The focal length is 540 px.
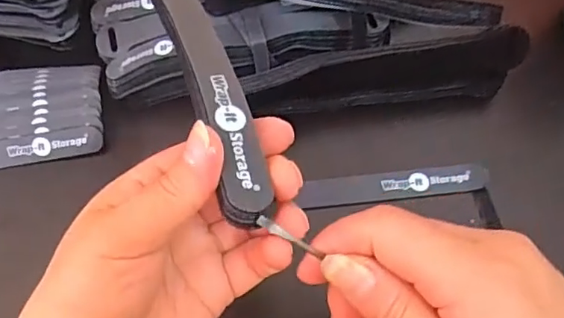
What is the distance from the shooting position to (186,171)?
0.698 feet

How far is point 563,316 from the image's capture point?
7.74 inches

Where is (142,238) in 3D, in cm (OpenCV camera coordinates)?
(-5.5, 3.1, 20.6)

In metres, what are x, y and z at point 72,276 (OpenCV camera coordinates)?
(-0.084, 0.047, 0.204)

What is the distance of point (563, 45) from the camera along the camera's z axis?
44.0 centimetres

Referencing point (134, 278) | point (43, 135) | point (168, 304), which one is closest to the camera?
point (134, 278)

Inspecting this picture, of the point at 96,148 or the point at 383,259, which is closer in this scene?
the point at 383,259

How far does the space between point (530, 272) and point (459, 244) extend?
0.025 meters

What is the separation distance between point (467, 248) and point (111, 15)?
0.294m

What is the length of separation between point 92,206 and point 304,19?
21.6 centimetres

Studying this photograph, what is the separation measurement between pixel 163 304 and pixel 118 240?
1.95 inches

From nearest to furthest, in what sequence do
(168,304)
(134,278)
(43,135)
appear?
(134,278) → (168,304) → (43,135)

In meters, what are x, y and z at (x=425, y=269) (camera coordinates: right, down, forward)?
(0.051, 0.040, 0.199)

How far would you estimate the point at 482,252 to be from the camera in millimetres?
200

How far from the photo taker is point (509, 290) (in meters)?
0.192

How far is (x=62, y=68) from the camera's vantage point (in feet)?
1.286

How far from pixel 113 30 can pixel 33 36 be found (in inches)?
2.46

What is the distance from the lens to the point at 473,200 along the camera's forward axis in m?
0.371

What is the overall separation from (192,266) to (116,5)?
22.5cm

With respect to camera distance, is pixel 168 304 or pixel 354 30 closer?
pixel 168 304

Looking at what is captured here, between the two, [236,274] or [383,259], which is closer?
[383,259]

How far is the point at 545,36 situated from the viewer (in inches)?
17.68

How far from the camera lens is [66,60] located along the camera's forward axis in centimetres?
39.6
